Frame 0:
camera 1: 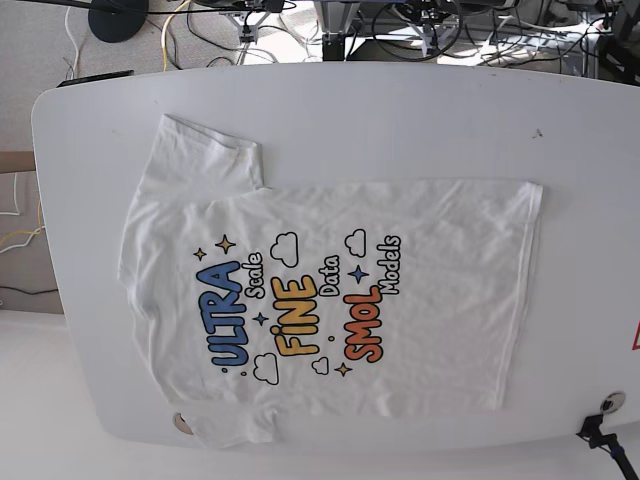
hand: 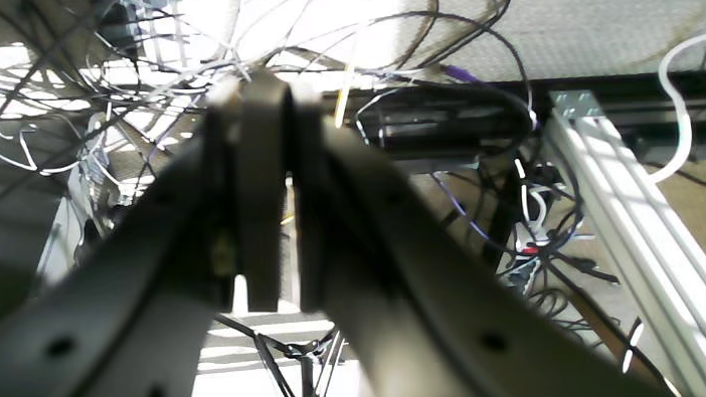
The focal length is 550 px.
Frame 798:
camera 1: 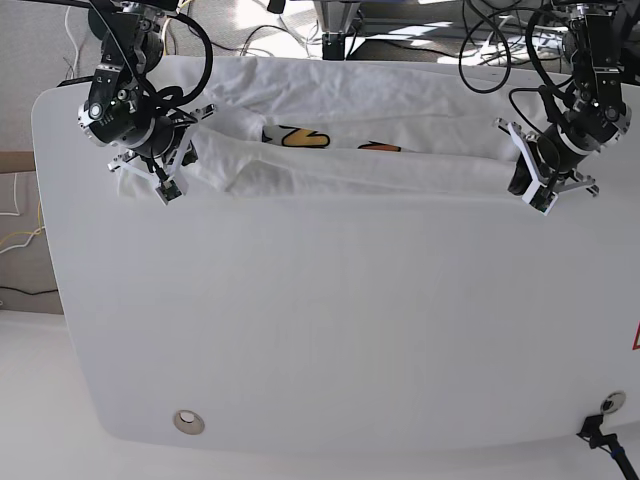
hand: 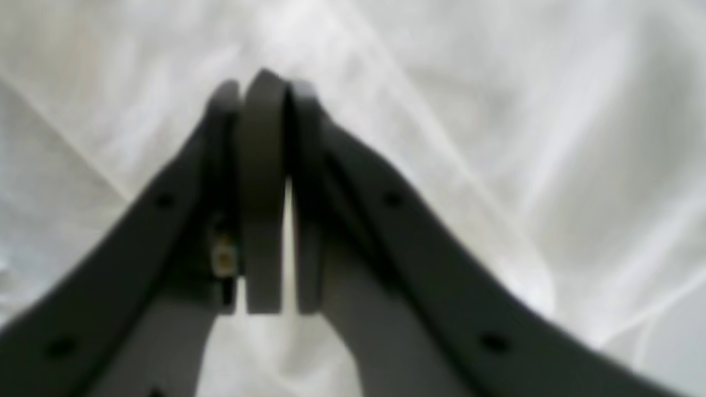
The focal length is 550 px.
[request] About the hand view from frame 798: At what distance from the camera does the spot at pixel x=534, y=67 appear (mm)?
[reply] 170 millimetres
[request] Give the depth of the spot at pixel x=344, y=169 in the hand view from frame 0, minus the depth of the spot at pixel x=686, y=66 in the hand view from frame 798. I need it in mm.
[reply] -84 millimetres
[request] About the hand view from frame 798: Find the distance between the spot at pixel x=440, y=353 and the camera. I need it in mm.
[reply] 62 millimetres
